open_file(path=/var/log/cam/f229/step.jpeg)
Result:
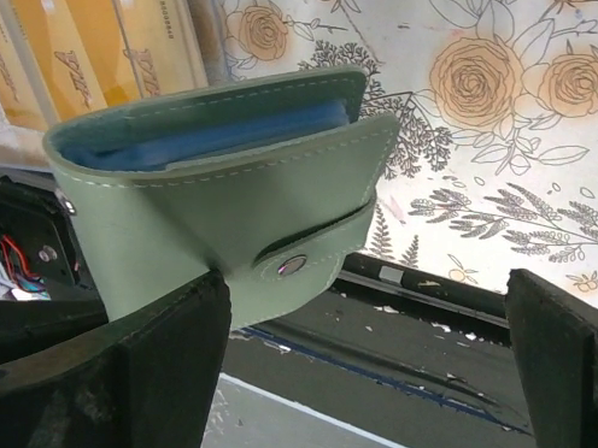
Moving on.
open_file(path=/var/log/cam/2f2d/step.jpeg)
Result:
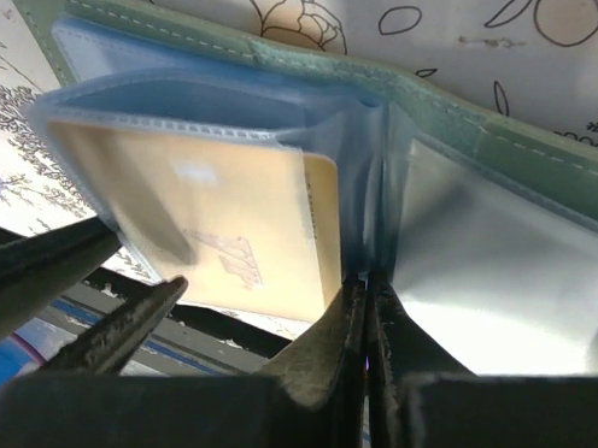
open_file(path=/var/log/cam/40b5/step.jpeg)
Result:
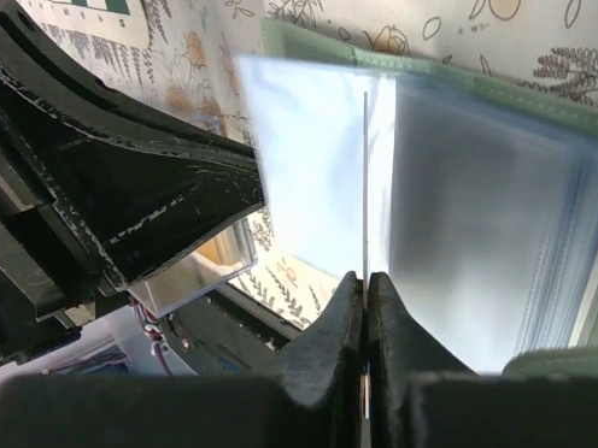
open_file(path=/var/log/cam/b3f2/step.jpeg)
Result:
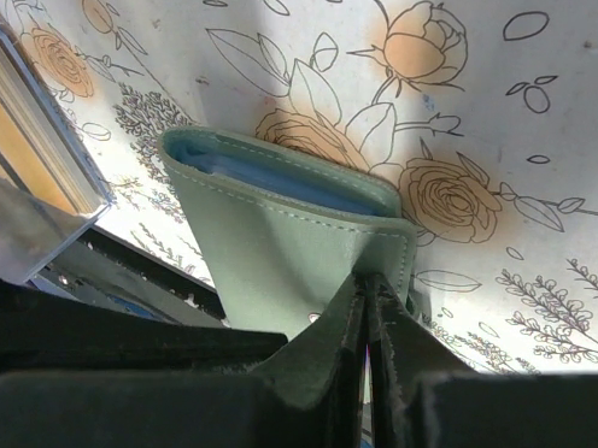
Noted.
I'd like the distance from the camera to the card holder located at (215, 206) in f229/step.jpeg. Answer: The camera is 12.4 cm from the card holder located at (215, 206) in f229/step.jpeg.
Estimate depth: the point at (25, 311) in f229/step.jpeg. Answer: Close to 16.1 cm.
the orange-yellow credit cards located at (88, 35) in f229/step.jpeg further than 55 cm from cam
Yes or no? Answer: No
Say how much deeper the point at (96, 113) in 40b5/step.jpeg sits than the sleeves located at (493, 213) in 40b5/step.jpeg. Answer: Estimated 4.6 cm.
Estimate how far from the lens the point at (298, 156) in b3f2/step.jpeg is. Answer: 14.1 cm or so.
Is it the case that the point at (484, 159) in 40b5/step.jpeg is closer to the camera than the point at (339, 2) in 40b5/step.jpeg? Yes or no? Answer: Yes
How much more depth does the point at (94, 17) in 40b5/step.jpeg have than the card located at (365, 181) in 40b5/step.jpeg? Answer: The gap is 19.5 cm.
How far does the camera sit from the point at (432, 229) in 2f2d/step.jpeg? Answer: 10.7 cm.
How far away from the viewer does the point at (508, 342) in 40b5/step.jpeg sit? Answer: Looks like 15.6 cm.
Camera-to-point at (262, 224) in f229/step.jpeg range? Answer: It's about 13.9 cm away.
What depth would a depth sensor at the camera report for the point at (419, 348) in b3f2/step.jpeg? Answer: Roughly 8.7 cm from the viewpoint.
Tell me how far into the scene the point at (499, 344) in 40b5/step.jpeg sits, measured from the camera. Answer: Its depth is about 16.0 cm.
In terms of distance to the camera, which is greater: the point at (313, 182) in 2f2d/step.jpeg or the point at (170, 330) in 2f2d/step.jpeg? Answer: The point at (170, 330) in 2f2d/step.jpeg is the more distant one.
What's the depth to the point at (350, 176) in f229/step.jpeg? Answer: Looks like 14.0 cm.
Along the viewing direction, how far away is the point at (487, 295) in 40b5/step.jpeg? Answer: The depth is 15.6 cm.
